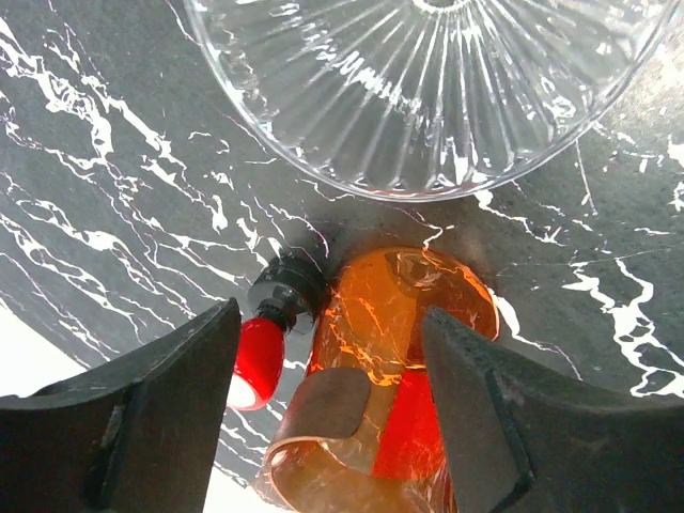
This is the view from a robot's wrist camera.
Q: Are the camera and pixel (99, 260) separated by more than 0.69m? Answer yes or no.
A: No
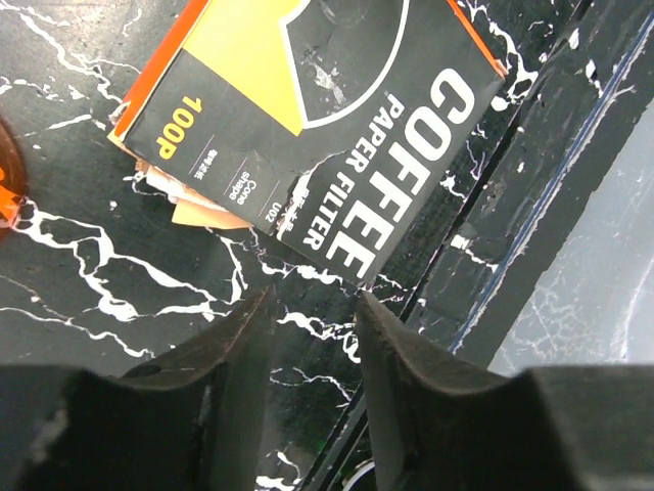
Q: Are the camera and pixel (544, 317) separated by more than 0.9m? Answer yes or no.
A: No
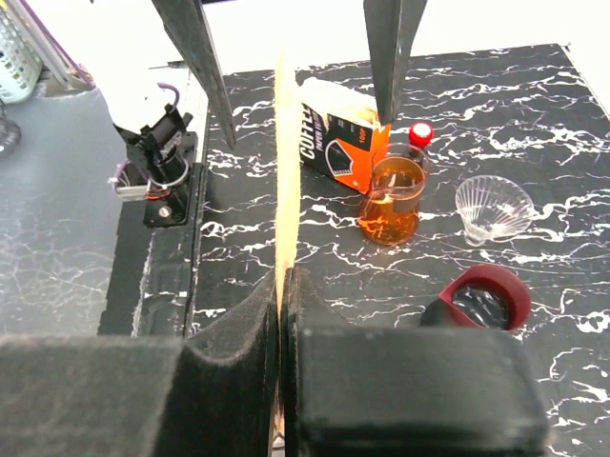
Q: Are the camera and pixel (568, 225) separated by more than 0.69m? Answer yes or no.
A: No
